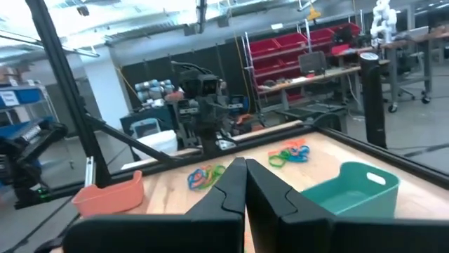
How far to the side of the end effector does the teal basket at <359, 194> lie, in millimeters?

right: 223 mm

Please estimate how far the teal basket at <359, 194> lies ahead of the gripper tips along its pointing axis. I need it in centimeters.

23.3 cm

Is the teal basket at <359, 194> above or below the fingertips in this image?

below

